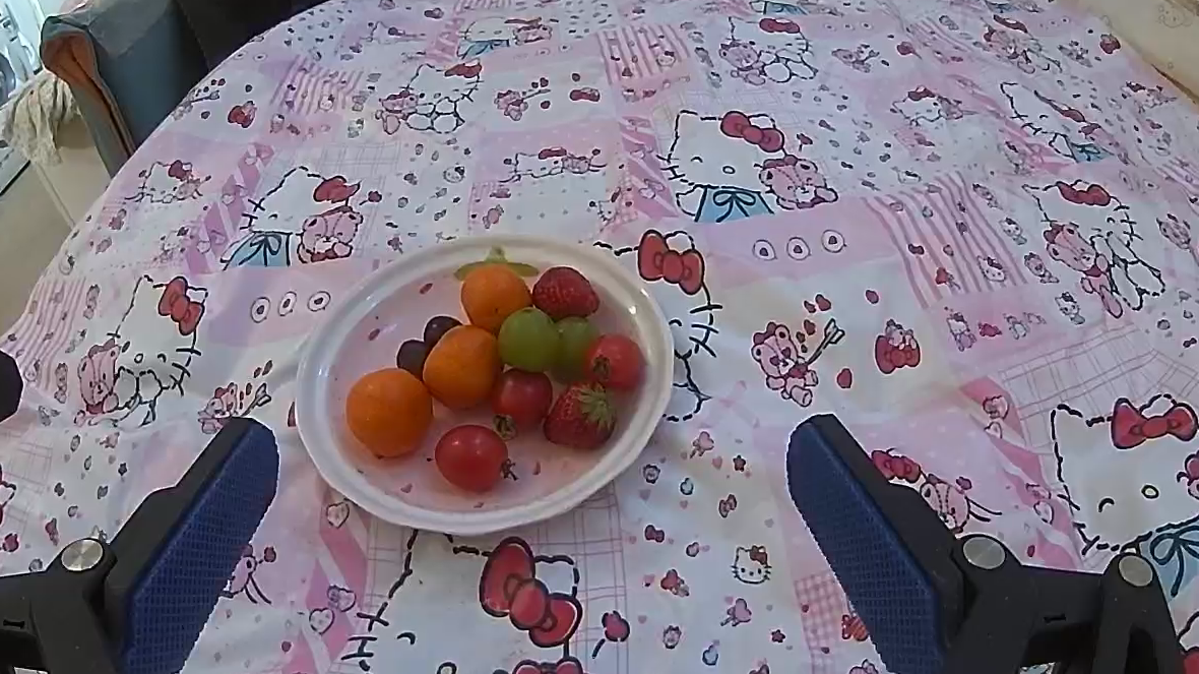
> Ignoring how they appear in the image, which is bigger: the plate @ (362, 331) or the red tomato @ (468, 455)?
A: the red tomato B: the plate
B
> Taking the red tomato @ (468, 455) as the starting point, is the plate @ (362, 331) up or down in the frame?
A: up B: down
A
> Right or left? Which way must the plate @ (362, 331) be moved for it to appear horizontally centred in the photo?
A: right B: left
A
